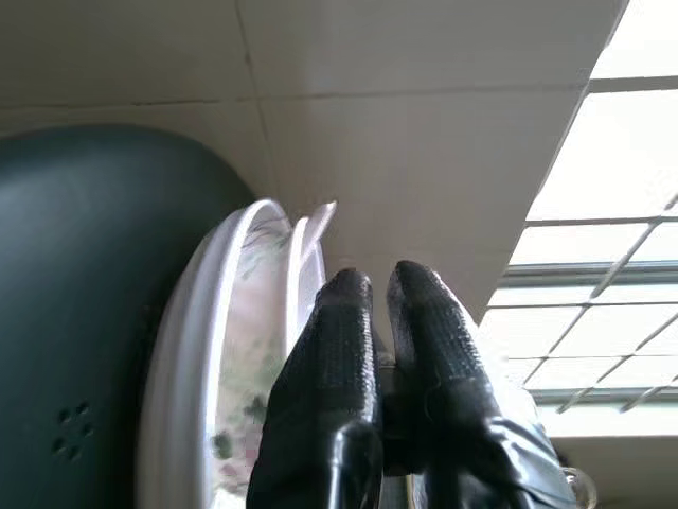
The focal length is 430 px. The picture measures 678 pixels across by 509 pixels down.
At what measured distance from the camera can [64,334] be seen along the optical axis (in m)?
0.137

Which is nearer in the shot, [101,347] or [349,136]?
[101,347]

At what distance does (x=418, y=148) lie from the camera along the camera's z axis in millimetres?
401

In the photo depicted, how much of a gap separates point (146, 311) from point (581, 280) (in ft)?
2.906

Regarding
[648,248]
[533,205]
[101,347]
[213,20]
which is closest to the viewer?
[101,347]

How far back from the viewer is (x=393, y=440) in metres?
0.068

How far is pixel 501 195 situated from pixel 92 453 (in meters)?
0.424

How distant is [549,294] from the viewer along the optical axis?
2.927ft

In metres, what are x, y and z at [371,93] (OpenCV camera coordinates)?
(0.026, -0.127, 0.351)

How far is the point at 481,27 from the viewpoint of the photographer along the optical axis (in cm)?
30.4

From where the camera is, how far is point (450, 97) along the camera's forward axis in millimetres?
354

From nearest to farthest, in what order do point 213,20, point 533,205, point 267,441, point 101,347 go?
point 267,441
point 101,347
point 213,20
point 533,205

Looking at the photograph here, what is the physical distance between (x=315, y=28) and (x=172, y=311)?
230 millimetres

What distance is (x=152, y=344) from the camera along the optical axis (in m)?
0.174

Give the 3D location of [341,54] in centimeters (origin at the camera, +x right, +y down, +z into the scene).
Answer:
(0.2, -14.7, 32.3)

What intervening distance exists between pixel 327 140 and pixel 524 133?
177 mm

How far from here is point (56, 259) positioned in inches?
5.47

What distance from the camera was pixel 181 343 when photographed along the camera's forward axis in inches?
6.50

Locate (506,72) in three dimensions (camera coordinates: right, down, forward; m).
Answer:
(0.131, -0.138, 0.335)

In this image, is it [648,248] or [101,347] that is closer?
[101,347]

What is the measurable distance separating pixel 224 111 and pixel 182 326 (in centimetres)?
25.3

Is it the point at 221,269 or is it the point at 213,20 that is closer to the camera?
the point at 221,269

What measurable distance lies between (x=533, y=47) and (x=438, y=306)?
0.318m
